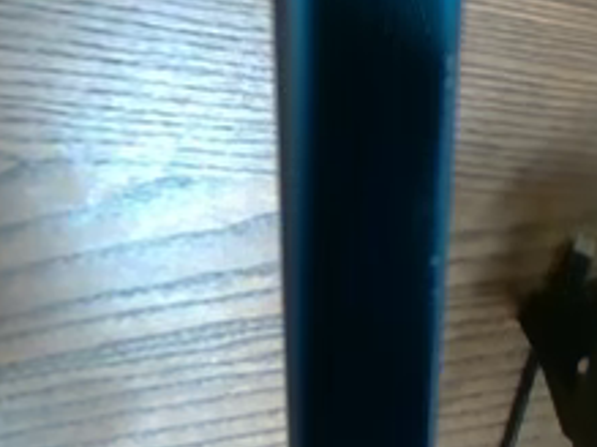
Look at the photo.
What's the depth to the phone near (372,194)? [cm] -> approx. 5.2 cm
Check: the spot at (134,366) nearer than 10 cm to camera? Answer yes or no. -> no
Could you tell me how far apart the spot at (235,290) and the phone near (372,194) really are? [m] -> approx. 0.270 m
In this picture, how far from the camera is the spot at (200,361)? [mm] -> approx. 315 mm
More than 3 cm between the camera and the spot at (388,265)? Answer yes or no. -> yes
